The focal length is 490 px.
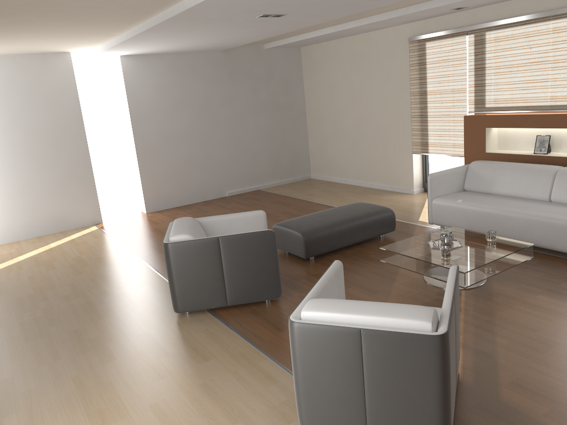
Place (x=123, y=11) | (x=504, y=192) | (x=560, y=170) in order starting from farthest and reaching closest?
(x=504, y=192), (x=560, y=170), (x=123, y=11)

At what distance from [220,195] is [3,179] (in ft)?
11.1

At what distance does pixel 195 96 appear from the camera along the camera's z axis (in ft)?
27.2

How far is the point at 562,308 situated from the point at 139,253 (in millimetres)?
4475

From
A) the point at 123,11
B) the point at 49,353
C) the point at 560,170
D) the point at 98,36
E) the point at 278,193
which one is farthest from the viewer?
the point at 278,193

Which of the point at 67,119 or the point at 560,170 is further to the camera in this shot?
the point at 67,119

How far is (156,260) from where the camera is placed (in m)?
5.62

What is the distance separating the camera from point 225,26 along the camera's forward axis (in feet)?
18.3

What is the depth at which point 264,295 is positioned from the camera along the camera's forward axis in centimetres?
411

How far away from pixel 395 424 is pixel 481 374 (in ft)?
2.96

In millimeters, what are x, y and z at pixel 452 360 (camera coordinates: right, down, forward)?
(778, 684, 2266)

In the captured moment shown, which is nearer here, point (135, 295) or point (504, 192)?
point (135, 295)

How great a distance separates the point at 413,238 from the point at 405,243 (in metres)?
0.16

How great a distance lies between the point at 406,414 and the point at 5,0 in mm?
3908

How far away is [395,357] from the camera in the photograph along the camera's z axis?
2.21 m

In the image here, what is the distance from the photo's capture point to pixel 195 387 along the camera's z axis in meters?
3.07

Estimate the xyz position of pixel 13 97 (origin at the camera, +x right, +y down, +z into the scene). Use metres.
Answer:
(-3.77, -1.61, 6.85)

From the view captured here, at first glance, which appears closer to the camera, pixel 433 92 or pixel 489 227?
pixel 489 227

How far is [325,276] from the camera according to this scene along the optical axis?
2891 mm

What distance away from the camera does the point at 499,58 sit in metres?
5.97

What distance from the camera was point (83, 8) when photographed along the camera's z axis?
13.8 feet

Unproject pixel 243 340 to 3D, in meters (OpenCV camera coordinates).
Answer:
(-0.29, 0.94, 3.60)

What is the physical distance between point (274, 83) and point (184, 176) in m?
2.45
